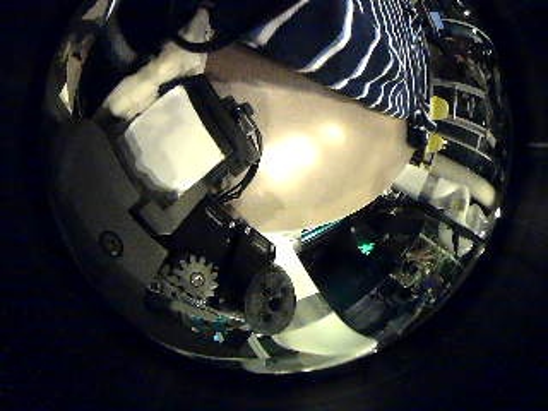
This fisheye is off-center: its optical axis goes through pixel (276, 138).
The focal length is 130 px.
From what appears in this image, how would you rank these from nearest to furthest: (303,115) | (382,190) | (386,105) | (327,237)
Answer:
(303,115), (386,105), (382,190), (327,237)

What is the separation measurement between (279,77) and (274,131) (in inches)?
1.26

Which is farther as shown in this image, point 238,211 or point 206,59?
point 238,211

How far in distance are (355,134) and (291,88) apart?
79 millimetres

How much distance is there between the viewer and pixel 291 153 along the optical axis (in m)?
0.09

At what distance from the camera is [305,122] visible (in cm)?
8.5

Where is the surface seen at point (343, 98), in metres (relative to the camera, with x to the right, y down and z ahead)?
(0.053, -0.032, 0.092)

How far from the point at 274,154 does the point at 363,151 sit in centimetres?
10.3

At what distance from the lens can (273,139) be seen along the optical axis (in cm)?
8.1

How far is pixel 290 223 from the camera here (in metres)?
0.11

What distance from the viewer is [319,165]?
102 mm

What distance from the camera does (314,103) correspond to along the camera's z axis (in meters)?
0.08

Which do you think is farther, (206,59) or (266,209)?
(266,209)

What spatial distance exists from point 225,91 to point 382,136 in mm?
176

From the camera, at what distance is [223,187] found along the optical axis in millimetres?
77

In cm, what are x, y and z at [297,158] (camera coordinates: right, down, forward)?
(1.5, 1.4, 9.1)

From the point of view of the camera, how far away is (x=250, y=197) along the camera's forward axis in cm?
8.8

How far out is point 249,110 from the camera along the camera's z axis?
0.07m

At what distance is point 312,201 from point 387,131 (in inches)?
5.25

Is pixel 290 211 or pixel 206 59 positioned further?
pixel 290 211

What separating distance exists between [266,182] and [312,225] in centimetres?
9.2

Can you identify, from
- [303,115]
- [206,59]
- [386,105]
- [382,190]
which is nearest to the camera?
[206,59]

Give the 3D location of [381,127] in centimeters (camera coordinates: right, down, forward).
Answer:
(12.4, -1.3, 12.6)
